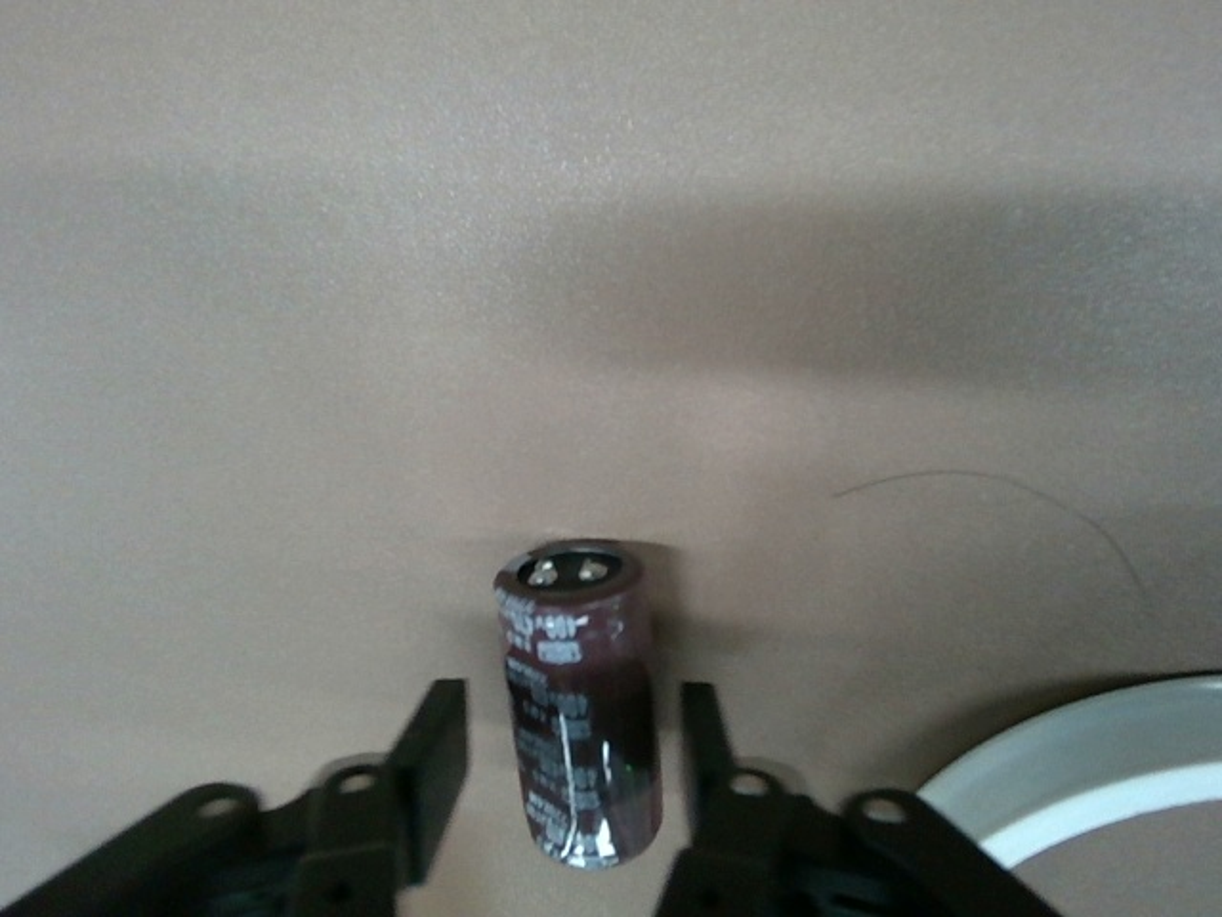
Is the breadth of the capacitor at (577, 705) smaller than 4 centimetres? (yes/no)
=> yes
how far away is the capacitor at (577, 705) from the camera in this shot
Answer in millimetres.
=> Looks like 140 millimetres.
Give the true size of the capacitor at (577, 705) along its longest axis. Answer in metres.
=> Around 0.066 metres, longest side.
